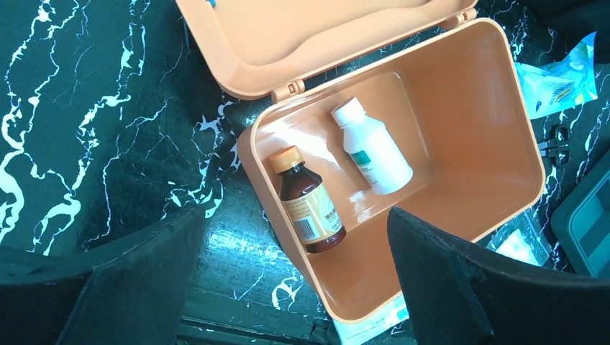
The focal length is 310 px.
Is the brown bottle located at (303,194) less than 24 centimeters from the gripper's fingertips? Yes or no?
Yes.
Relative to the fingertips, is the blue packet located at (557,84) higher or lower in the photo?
Higher.
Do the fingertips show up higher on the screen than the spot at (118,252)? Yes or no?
Yes.
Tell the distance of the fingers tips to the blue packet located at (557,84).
About 16.4 inches.
